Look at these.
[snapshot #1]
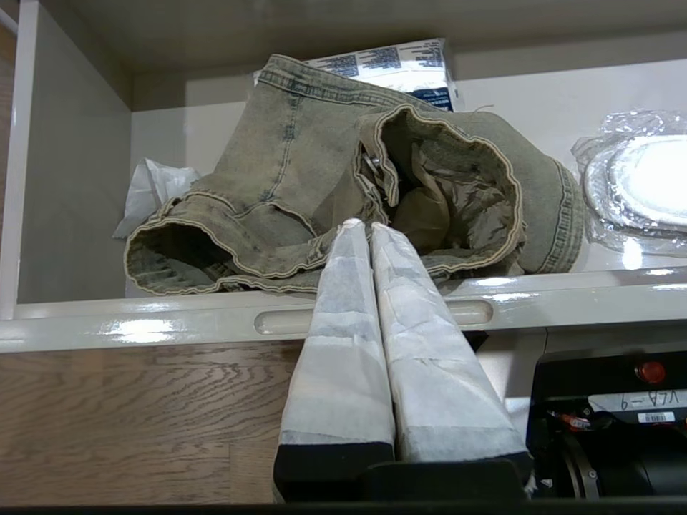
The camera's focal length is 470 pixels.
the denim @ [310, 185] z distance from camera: 0.430m
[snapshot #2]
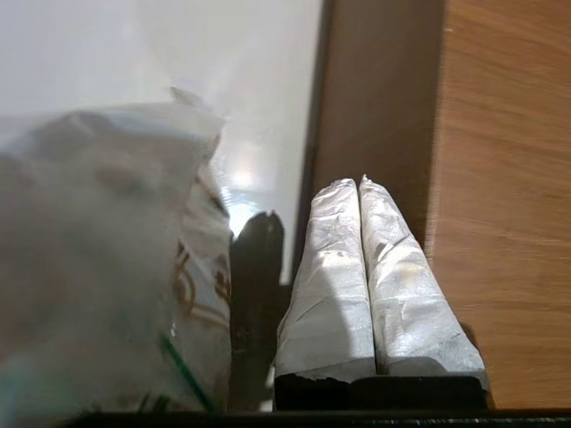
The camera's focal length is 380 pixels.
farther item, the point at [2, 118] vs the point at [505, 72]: the point at [2, 118]
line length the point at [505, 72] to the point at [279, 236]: 0.154m
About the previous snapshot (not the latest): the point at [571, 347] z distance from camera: 0.575m
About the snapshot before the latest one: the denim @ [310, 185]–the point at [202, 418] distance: 0.569m
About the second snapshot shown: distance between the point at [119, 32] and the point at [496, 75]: 0.209m
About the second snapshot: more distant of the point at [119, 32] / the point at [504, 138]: the point at [119, 32]
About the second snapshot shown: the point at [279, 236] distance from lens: 0.235m
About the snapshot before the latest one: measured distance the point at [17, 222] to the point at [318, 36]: 0.322m
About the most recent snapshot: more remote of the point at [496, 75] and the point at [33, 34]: the point at [33, 34]
